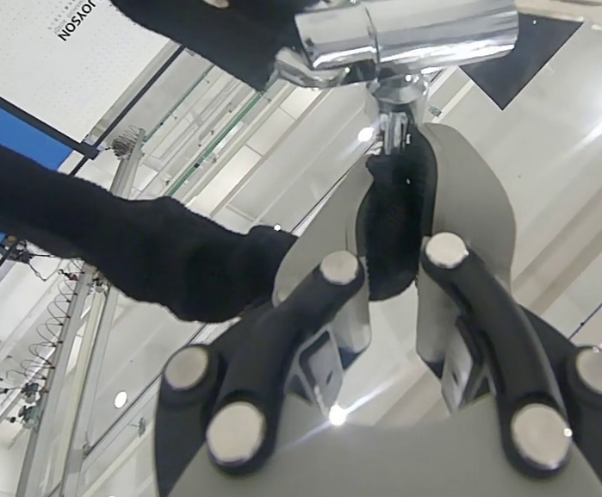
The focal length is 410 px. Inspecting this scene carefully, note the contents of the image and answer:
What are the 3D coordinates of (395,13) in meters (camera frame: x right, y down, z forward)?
(0.025, -0.060, 0.094)

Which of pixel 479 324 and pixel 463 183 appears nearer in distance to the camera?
pixel 479 324

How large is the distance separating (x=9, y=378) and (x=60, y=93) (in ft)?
17.389

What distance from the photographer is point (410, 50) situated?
9.6 cm

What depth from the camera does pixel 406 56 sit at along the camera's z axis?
0.320 ft

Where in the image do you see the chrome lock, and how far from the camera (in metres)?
[417,35], 0.094 metres

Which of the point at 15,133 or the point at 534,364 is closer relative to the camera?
the point at 534,364

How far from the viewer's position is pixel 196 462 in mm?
69

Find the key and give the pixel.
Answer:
(572, 9)

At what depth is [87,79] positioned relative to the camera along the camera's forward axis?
108.92 inches

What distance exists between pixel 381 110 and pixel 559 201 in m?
3.970

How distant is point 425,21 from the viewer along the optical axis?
0.302 ft

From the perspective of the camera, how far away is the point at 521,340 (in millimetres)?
68

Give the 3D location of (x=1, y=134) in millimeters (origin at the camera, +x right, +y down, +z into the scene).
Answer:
(-1899, -724, 2873)

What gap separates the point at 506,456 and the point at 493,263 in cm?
4.0

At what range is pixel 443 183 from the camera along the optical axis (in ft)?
0.322

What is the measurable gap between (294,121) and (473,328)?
5766mm

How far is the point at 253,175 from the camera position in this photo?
5.930 m

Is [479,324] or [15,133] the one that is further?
[15,133]
